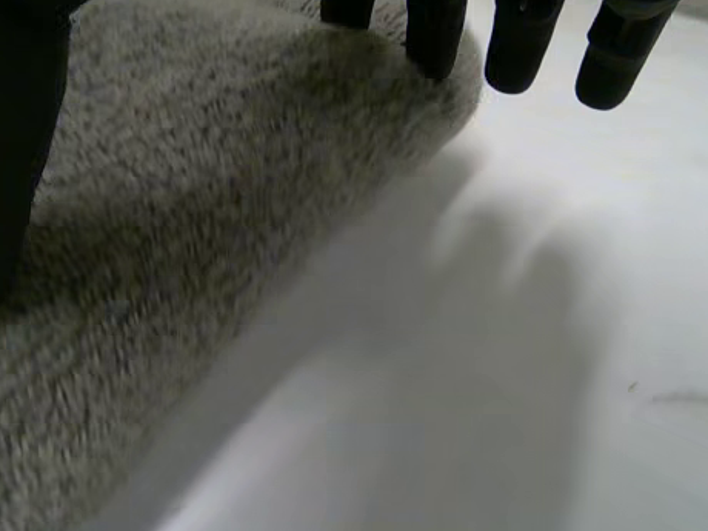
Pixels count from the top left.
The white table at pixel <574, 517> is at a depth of 126 mm.
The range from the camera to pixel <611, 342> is 172 mm.
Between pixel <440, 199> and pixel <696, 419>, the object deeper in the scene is pixel <440, 199>.
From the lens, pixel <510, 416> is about 146 mm away.
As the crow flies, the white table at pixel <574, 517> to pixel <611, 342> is 61 mm.
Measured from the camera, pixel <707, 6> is 559 mm away.
